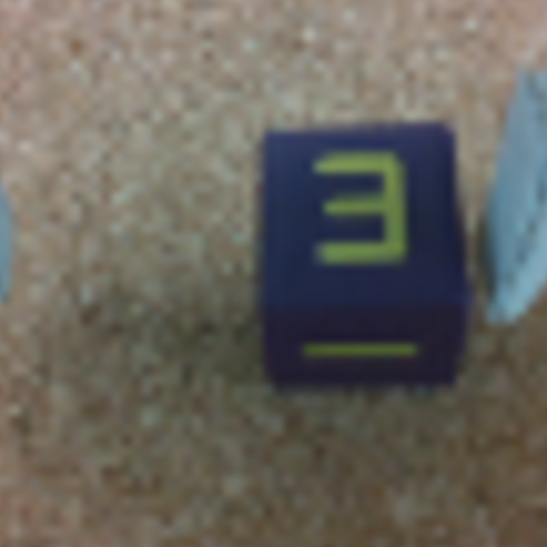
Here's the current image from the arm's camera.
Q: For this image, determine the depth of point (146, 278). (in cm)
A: I'd say 21.0 centimetres.
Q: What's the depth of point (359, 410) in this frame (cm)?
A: Maybe 19.4 centimetres.
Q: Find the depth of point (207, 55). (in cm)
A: Approximately 23.8 centimetres.
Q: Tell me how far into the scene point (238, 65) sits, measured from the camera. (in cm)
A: About 23.6 centimetres.
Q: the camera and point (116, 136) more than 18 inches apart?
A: Nope.
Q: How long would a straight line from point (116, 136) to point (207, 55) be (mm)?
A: ~29 millimetres
